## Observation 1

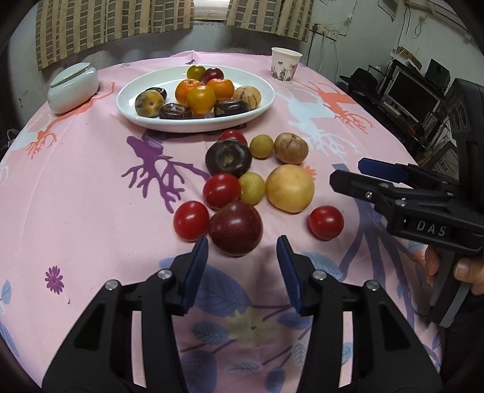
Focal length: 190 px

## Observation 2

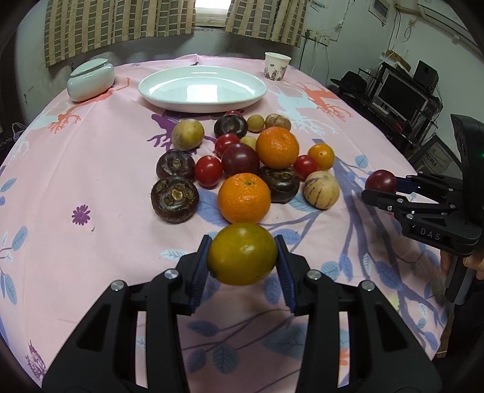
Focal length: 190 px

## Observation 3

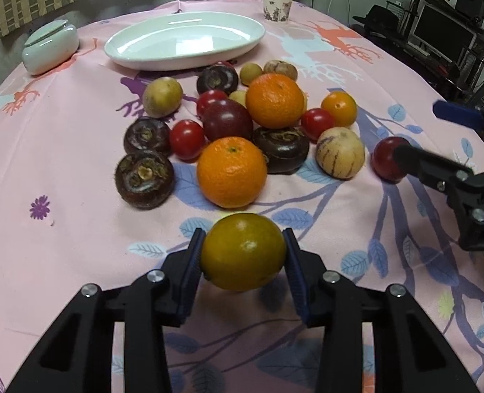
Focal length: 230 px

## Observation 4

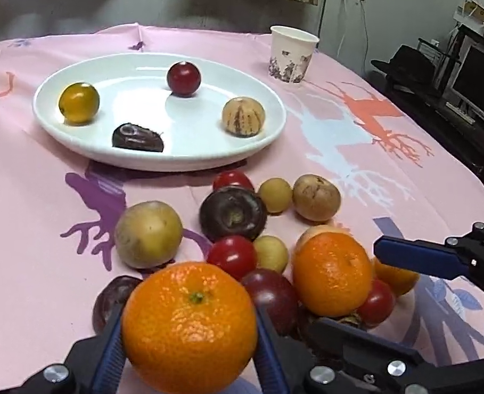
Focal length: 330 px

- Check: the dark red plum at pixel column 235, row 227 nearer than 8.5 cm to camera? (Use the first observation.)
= no
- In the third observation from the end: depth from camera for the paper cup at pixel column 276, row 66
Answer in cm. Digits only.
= 40.4
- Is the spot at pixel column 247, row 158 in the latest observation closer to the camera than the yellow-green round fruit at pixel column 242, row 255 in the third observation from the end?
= no
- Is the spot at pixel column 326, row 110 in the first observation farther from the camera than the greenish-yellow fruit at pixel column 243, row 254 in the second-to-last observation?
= yes
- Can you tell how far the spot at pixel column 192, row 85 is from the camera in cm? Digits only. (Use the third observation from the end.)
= 35.0
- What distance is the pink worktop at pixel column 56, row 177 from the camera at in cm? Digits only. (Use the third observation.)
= 15.7
